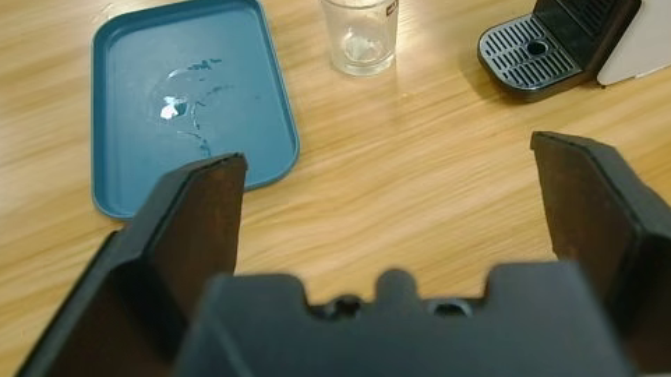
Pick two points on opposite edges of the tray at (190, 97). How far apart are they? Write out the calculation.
Physical span ≈ 17.4 cm
Opposite edges: (92, 125), (282, 79)
Span in the image = √((282 − 92)² + (125 − 79)²) = 195 px
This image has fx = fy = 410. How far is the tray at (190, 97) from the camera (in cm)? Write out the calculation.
Depth = focal length × physical span ÷ span in the image = 410 × 17.4 ÷ 195 = 36.6 cm
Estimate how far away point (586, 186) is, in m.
0.094
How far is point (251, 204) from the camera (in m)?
0.345
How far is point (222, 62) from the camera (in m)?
0.411
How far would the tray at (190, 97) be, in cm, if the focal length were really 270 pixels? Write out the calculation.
Depth = focal length × physical span ÷ span in the image = 270 × 17.4 ÷ 195 = 24.1 cm
